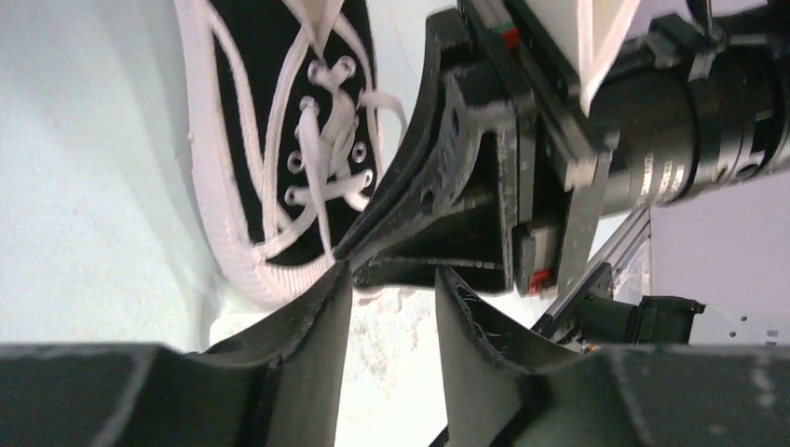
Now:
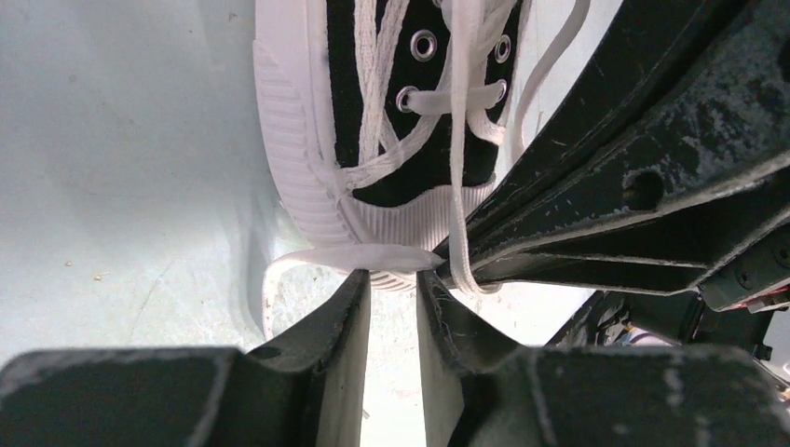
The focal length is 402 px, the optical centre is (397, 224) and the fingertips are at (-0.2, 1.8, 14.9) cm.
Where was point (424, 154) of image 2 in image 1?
[312, 229]
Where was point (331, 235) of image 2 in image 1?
[256, 291]
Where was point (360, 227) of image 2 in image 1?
[276, 284]
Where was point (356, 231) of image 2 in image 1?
[271, 286]
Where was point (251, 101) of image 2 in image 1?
[194, 207]
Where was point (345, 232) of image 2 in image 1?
[264, 288]
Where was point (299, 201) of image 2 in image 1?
[233, 271]
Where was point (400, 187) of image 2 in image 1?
[299, 254]
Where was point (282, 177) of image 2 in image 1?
[220, 256]
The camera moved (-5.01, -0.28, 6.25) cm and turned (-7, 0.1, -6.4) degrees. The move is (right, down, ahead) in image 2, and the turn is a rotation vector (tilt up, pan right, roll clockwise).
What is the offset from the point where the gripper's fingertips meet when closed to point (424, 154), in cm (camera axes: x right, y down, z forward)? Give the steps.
Same point in image 1: (312, 229)
Lens distortion: small
With the camera's turn undone = (312, 229) rotated by (7, -0.1, 6.4) degrees = (313, 170)
Shift in x = 313 - 424 = -111 px
Pixels from centre = 313 - 397 = -84 px
Depth = (focal length * move right - pixels from centre * move ahead) / shift = (402 * (-5.01) - (-84) * 6.25) / (-111) = (-2014.02 - (-525)) / (-111) = -1489.02 / (-111) = 13.4 cm
Right of the camera = (x - centre x) * depth / focal length = (424 - 397) * 13.4 / 402 = 0.9 cm
Down from the camera = (y - centre y) * depth / focal length = (154 - 224) * 13.4 / 402 = -2.3 cm
Offset = (right, down, depth) - fingertips = (0.9, -2.3, 13.4) - (-0.2, 1.8, 14.9) = (1.1, -4.1, -1.5) cm
If I closed now, would that point be between the fingertips? no
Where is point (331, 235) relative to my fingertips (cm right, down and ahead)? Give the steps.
Same point in image 1: (256, 291)
Lens distortion: small
With the camera's turn undone = (256, 291) rotated by (7, -0.1, 6.4) degrees = (253, 225)
Shift in x = 253 - 331 = -78 px
Pixels from centre = 253 - 397 = -144 px
Depth = (focal length * move right - pixels from centre * move ahead) / shift = (402 * (-5.01) - (-144) * 6.25) / (-78) = (-2014.02 - (-900)) / (-78) = -1114.02 / (-78) = 14.3 cm
Right of the camera = (x - centre x) * depth / focal length = (331 - 397) * 14.3 / 402 = -2.3 cm
Down from the camera = (y - centre y) * depth / focal length = (235 - 224) * 14.3 / 402 = 0.4 cm
Offset = (right, down, depth) - fingertips = (-2.3, 0.4, 14.3) - (-0.2, 1.8, 14.9) = (-2.1, -1.4, -0.6) cm
If I closed now, would that point be between the fingertips? maybe
